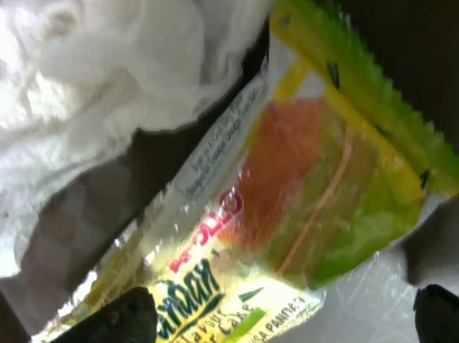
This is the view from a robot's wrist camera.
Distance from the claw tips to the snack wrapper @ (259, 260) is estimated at 17mm.
